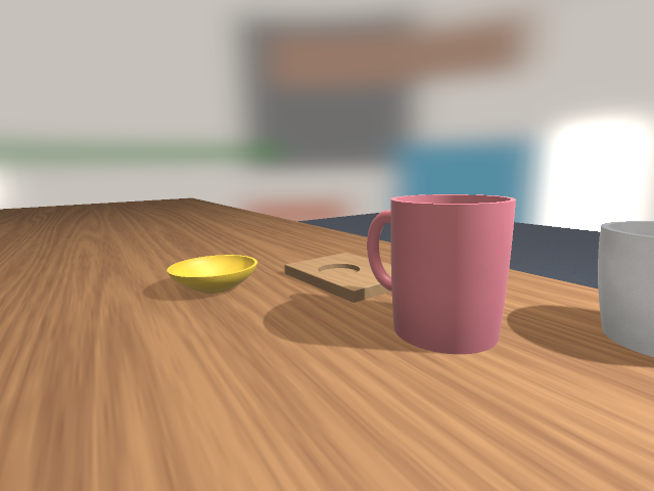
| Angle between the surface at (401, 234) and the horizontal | 89 degrees |
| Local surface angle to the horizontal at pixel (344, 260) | 2 degrees |
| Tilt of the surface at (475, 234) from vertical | 1 degree |
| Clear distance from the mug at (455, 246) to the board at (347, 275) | 2.2 centimetres |
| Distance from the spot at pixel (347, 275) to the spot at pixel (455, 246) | 16.1 centimetres |
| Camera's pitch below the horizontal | 12 degrees |
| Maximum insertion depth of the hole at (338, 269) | 0.5 centimetres |
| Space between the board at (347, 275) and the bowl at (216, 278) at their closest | 3.9 centimetres |
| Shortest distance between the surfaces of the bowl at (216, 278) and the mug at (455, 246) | 11.4 centimetres |
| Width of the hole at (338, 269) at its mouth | 4.4 centimetres |
